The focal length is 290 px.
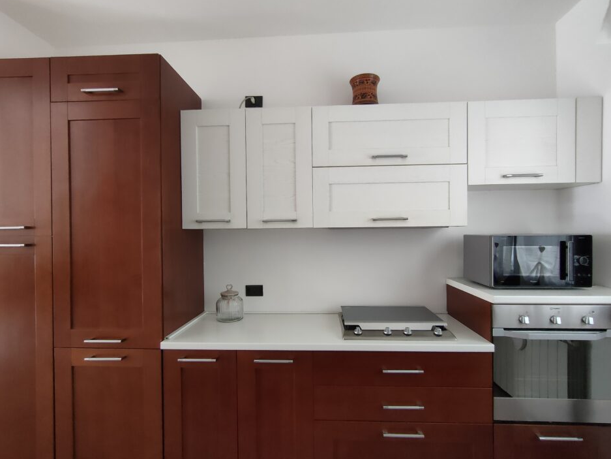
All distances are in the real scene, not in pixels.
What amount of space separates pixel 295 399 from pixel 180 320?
78 cm

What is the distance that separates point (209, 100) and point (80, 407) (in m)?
1.94

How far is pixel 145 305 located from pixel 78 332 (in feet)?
1.22

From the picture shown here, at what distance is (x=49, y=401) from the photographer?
1504mm

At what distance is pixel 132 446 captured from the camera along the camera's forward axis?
1.48 meters

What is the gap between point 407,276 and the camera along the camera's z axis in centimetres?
196

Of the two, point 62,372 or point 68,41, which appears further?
point 68,41

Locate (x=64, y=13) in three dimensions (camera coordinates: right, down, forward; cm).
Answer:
(-144, -130, 180)

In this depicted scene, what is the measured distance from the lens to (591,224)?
166 centimetres

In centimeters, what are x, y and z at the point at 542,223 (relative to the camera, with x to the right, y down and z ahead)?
(156, -4, 189)

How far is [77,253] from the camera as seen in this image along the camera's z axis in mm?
1508

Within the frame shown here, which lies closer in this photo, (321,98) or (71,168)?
(71,168)

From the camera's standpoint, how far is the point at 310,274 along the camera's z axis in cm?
200

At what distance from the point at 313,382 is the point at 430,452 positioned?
0.65 metres

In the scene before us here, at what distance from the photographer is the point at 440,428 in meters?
1.39

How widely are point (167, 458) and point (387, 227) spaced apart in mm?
1702

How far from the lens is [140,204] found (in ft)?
4.93

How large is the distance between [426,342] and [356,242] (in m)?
0.78

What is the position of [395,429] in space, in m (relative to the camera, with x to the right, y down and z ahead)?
(0.44, 0.98, 1.40)

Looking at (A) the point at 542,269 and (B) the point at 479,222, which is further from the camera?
(B) the point at 479,222

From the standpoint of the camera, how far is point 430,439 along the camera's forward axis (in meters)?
1.39
